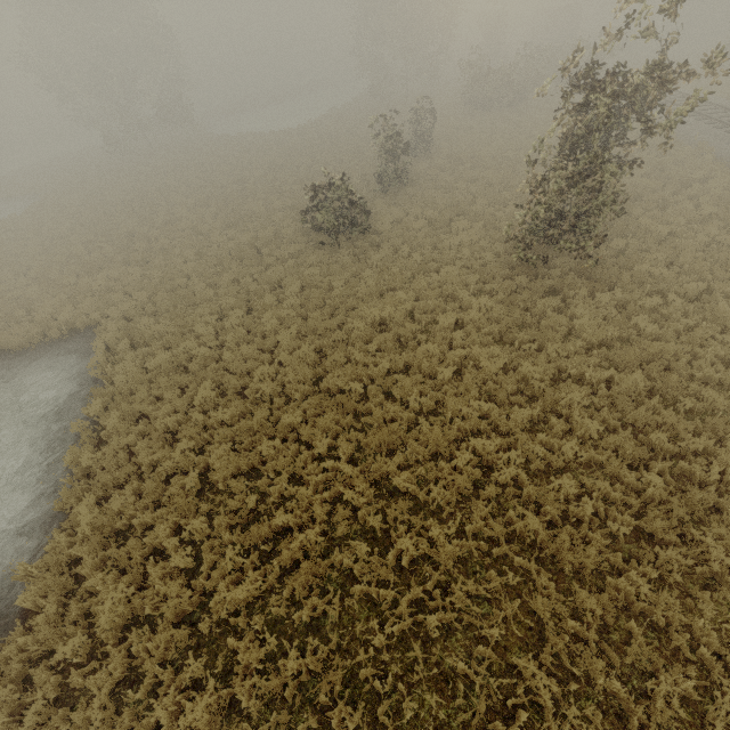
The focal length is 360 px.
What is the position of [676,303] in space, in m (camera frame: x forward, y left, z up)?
(10.73, -9.17, 1.79)

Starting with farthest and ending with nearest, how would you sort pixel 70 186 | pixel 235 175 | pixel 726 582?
pixel 70 186, pixel 235 175, pixel 726 582

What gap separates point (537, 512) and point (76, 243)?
90.2 ft

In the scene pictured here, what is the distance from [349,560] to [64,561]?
243 inches

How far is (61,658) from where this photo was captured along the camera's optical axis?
6348mm

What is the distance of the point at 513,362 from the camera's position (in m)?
9.88

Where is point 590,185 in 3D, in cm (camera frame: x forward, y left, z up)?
(1001, -618, 493)

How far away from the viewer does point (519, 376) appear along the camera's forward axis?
9539 mm

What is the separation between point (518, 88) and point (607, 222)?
23.5 meters

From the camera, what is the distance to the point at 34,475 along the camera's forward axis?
396 inches

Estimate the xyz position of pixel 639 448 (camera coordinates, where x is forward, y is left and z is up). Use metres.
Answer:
(7.54, -5.67, -1.73)

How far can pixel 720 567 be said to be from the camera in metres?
5.87

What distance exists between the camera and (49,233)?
2392 cm

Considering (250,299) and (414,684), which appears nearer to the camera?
(414,684)

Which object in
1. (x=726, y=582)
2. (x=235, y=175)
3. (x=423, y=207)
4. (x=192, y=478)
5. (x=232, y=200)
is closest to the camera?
(x=726, y=582)

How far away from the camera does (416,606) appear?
6.42 meters

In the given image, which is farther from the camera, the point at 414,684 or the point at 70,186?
the point at 70,186

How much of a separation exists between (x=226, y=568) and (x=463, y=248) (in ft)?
42.9

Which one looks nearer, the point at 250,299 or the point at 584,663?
the point at 584,663
